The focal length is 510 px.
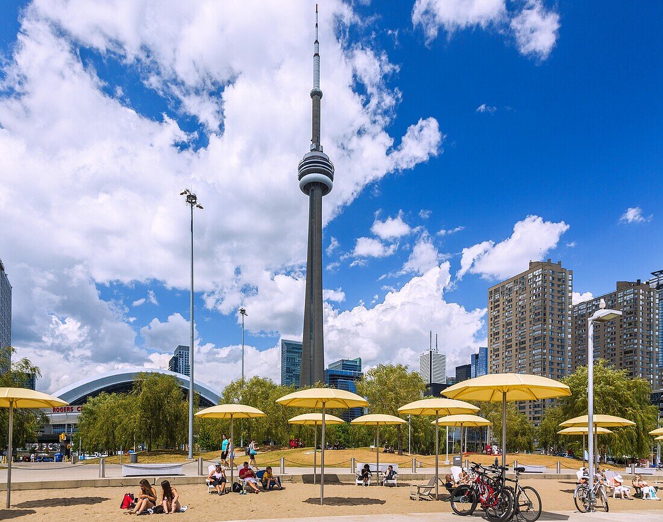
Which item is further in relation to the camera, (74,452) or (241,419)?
(74,452)

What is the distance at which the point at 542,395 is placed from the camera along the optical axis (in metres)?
12.6

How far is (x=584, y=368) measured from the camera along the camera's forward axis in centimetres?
3916

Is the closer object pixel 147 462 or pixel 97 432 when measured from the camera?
pixel 147 462

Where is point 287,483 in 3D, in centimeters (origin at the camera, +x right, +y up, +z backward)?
(-163, -819, -1864)

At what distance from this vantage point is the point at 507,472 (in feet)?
81.5

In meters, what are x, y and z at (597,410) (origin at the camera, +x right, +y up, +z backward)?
(18.35, -10.33, -34.94)

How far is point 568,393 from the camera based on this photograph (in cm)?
1112

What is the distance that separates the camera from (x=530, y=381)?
11.4 m

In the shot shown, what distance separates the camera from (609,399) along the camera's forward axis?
35438 mm

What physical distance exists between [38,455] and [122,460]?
3247cm

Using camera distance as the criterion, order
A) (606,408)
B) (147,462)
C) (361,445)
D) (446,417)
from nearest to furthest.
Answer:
(446,417) → (147,462) → (606,408) → (361,445)

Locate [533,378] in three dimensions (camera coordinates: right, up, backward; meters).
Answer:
(4.73, -2.74, -11.84)

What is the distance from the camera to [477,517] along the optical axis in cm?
1181

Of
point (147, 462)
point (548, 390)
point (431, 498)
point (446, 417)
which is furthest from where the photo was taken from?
point (147, 462)

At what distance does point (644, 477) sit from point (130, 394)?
31.6 meters

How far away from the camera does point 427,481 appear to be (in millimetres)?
19953

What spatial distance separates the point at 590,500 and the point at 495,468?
453cm

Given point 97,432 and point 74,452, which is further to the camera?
point 74,452

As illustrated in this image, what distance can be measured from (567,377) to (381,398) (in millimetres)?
15219

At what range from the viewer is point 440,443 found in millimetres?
60094

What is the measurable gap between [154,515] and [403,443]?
127ft

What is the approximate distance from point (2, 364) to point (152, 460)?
9.62 metres
